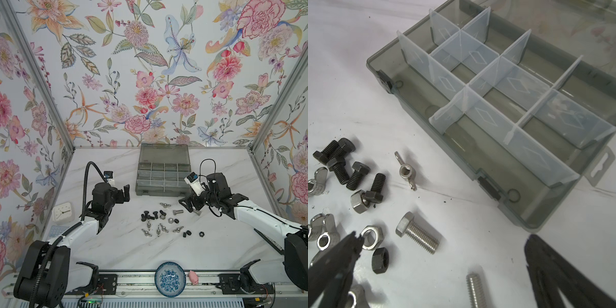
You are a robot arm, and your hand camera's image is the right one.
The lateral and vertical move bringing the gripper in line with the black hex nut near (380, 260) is 6 cm left and 10 cm down.
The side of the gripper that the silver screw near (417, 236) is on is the left.
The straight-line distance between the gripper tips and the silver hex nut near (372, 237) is 15 cm.
